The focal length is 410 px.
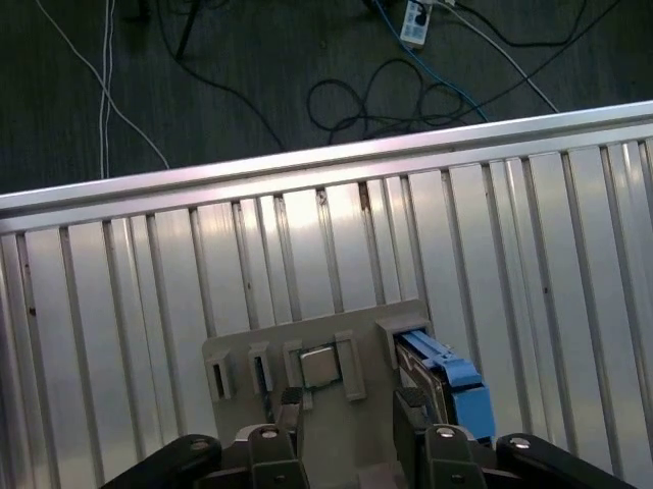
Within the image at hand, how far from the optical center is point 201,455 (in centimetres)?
10.5

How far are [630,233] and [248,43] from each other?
1.168 metres

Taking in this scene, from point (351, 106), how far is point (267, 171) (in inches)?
37.10

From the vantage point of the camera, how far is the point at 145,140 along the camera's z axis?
1213 mm

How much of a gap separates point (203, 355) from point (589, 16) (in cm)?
157.5

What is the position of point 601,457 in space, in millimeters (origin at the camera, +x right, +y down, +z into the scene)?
(264, 199, 381)

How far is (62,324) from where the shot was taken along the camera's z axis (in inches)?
14.54

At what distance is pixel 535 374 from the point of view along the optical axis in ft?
1.254

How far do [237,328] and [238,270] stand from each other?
5.4cm

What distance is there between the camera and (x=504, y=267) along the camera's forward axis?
1.276 ft

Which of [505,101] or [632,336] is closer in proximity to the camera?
[632,336]

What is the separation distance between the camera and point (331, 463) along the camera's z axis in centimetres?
36.6

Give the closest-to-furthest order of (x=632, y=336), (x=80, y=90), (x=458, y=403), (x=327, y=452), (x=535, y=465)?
(x=535, y=465), (x=458, y=403), (x=327, y=452), (x=632, y=336), (x=80, y=90)

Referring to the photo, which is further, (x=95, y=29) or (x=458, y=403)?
(x=95, y=29)

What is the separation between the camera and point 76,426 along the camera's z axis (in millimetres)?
367

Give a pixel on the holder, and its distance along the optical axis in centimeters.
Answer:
(350, 367), 36.0 centimeters

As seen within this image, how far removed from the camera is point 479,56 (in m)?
1.263

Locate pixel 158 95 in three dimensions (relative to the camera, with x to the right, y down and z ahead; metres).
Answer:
(-0.501, -0.467, 1.218)
